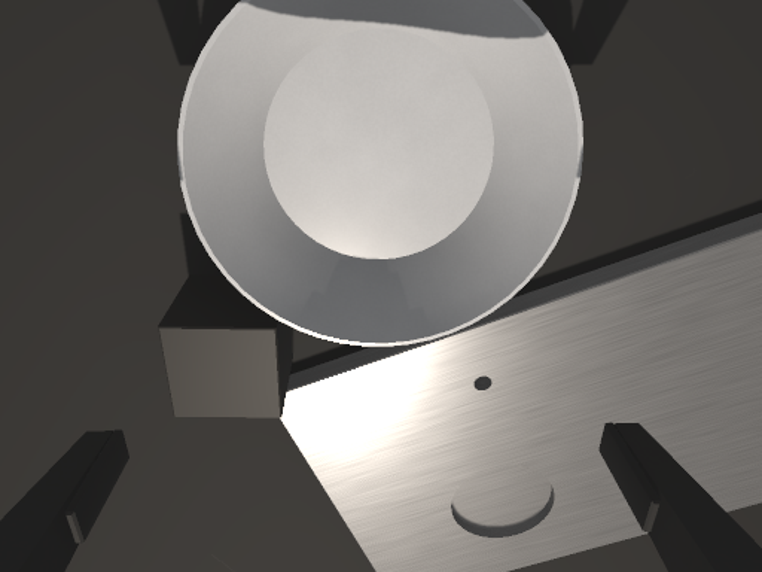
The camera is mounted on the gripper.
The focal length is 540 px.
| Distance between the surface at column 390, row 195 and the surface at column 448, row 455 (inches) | 4.4 inches |
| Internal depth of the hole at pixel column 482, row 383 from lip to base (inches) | 0.3 inches |
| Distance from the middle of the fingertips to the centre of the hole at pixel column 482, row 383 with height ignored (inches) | 2.6 inches |
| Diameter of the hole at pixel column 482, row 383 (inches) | 0.3 inches |
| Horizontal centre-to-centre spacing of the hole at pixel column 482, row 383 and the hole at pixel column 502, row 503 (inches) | 2.6 inches |
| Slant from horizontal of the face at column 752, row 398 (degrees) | 0° |
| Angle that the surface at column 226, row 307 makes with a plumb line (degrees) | 0° |
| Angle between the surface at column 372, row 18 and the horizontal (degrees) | 56° |
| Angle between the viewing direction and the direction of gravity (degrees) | 28° |
